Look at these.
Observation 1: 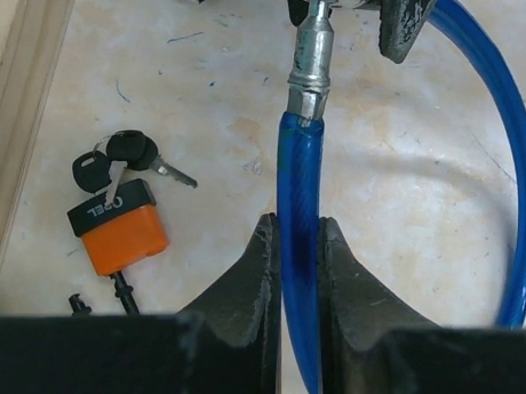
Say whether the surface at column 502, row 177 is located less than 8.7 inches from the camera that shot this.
no
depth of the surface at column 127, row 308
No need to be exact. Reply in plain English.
Somewhere near 11 inches.
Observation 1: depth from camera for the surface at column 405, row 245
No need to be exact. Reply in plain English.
That's 11 inches.
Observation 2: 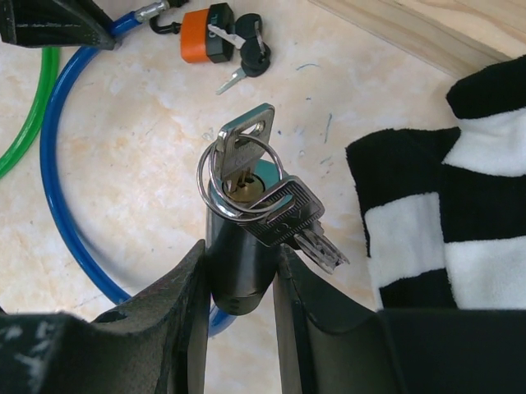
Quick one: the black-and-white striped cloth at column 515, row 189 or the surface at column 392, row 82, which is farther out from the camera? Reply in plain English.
My answer is the surface at column 392, row 82.
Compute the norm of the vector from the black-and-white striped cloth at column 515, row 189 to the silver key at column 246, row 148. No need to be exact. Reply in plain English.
Somewhere around 8 inches.
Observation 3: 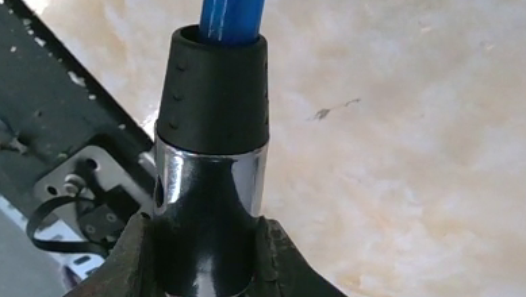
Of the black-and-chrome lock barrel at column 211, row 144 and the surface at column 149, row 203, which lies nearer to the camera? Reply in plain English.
That would be the black-and-chrome lock barrel at column 211, row 144.
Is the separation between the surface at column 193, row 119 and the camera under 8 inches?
yes
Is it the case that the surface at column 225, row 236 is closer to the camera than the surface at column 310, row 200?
yes
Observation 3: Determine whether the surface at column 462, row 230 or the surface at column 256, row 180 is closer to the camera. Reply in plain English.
I'd say the surface at column 256, row 180.
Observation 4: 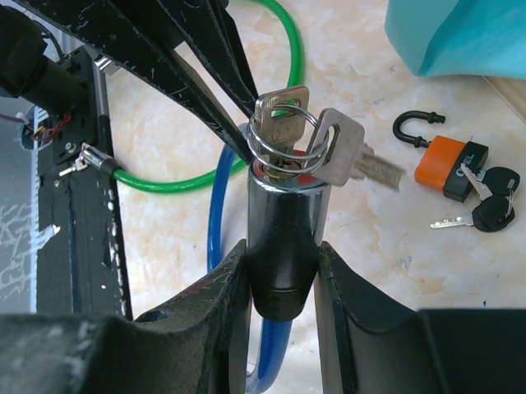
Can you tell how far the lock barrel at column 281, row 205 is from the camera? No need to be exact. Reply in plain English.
The depth is 4 inches.
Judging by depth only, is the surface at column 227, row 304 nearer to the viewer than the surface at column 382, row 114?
yes
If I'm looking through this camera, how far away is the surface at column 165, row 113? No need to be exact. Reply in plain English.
Around 18 inches.
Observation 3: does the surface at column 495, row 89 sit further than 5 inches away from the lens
yes
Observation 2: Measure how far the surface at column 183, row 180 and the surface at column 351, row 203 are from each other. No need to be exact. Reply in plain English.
~6 inches
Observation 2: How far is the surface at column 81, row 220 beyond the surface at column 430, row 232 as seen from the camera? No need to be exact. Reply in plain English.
Close to 3 inches.
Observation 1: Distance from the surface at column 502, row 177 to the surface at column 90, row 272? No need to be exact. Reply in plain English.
Straight line: 10 inches.
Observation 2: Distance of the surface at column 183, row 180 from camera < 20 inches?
yes
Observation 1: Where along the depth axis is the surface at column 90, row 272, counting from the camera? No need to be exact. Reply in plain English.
12 inches, roughly.
